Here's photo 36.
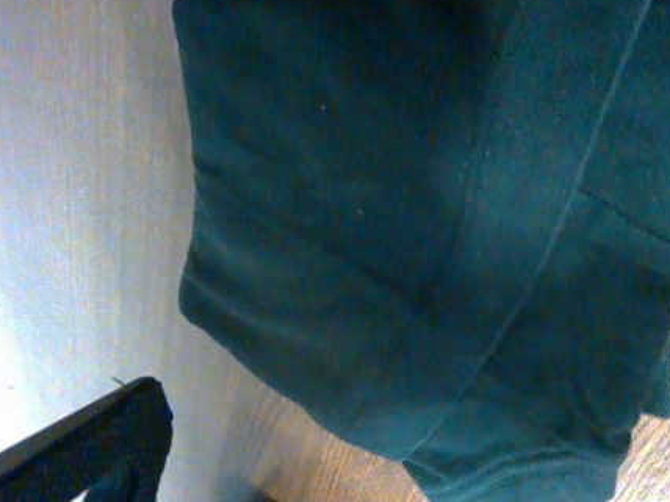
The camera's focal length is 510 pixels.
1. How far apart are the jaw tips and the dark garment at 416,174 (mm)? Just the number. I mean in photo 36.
65
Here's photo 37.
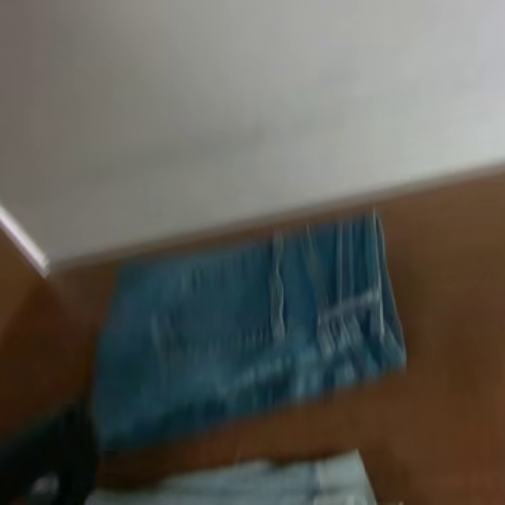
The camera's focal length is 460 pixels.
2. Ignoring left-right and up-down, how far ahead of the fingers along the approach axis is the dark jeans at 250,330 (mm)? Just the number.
292
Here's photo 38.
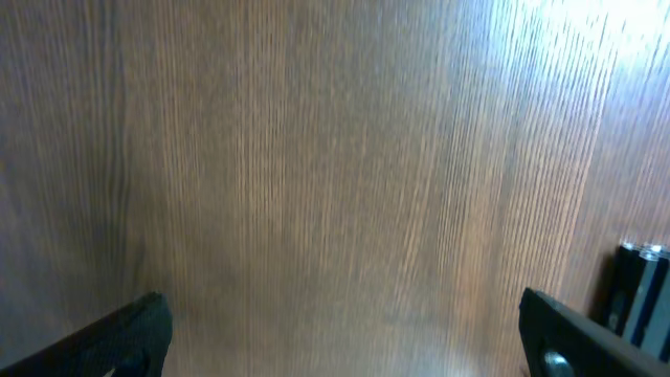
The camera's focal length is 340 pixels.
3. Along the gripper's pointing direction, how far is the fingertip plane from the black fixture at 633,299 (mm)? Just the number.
93
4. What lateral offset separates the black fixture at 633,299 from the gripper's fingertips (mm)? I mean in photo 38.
right: 189
